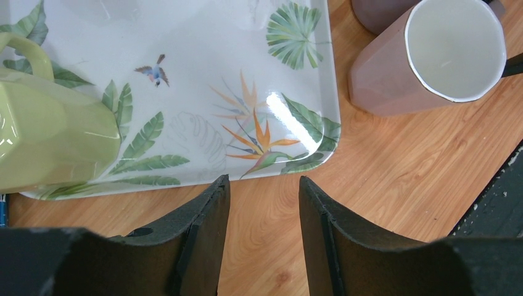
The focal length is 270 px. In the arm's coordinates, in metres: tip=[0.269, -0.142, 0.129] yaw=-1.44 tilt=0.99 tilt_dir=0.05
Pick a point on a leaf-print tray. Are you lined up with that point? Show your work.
Leaf-print tray: pixel (208, 71)
Going straight down, the gripper lands at: (249, 178)
Error right in the picture ≈ -0.043 m
Error up in the picture ≈ 0.104 m
Picture right, in the arm's axes = (cos(yaw), sin(yaw)) = (cos(-1.44), sin(-1.44)) = (0.130, -0.991)
Picture up, in the arm's axes = (-sin(yaw), cos(yaw)) = (0.991, 0.130)
Move = error right × picture right + error up × picture up = -0.043 × (0.130, -0.991) + 0.104 × (0.991, 0.130) = (0.097, 0.056) m
New position = tip + move = (0.269, -0.142) + (0.097, 0.056) = (0.366, -0.086) m
Distance to move = √(0.097² + 0.056²) = 0.112 m
Lined up (within 0.02 m)? 0.112 ≥ 0.02, so no
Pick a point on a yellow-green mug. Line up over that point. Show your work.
Yellow-green mug: pixel (58, 127)
Going straight down, the gripper lands at: (249, 178)
Error right in the picture ≈ -0.124 m
Error up in the picture ≈ 0.029 m
Picture right, in the arm's axes = (cos(yaw), sin(yaw)) = (cos(-1.44), sin(-1.44)) = (0.130, -0.991)
Picture up, in the arm's axes = (-sin(yaw), cos(yaw)) = (0.991, 0.130)
Move = error right × picture right + error up × picture up = -0.124 × (0.130, -0.991) + 0.029 × (0.991, 0.130) = (0.013, 0.127) m
New position = tip + move = (0.269, -0.142) + (0.013, 0.127) = (0.282, -0.015) m
Distance to move = √(0.013² + 0.127²) = 0.128 m
Lined up before moving (within 0.02 m)? 0.128 ≥ 0.02, so no
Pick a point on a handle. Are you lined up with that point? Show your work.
Handle: pixel (39, 58)
Going straight down, the gripper lands at: (249, 178)
Error right in the picture ≈ -0.179 m
Error up in the picture ≈ 0.097 m
Picture right, in the arm's axes = (cos(yaw), sin(yaw)) = (cos(-1.44), sin(-1.44)) = (0.130, -0.991)
Picture up, in the arm's axes = (-sin(yaw), cos(yaw)) = (0.991, 0.130)
Move = error right × picture right + error up × picture up = -0.179 × (0.130, -0.991) + 0.097 × (0.991, 0.130) = (0.073, 0.190) m
New position = tip + move = (0.269, -0.142) + (0.073, 0.190) = (0.342, 0.048) m
Distance to move = √(0.073² + 0.190²) = 0.204 m
Lined up (within 0.02 m)? 0.204 ≥ 0.02, so no
